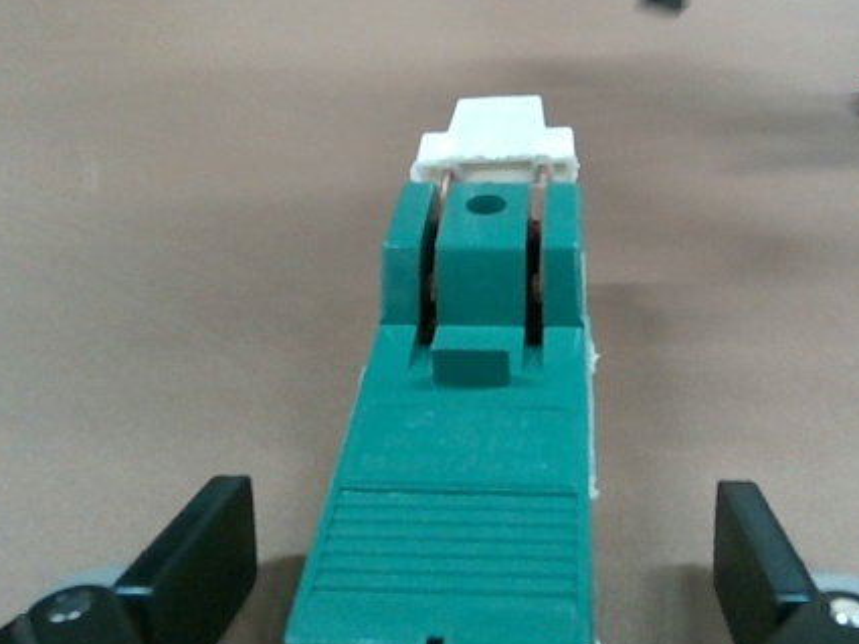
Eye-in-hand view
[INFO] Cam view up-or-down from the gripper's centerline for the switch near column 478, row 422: Up.
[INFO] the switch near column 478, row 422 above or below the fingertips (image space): Above.
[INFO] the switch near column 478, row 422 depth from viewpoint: 14cm.
